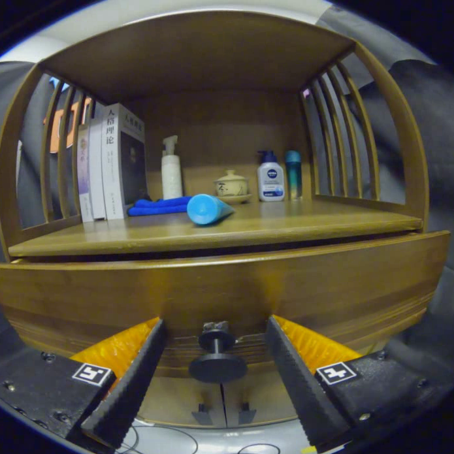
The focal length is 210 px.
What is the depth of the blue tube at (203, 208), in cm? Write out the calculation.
True span ≈ 3.5 cm
Opposite edges: (188, 216), (222, 200)
Apparent span = sqrt((222 - 188)^2 + (216 - 200)^2) = 38 px
Distance = focal length * true span / apparent span = 210 * 3.5 / 38 = 19.3 cm
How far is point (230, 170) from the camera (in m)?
0.479
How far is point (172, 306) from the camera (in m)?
0.140
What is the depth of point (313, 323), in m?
0.147
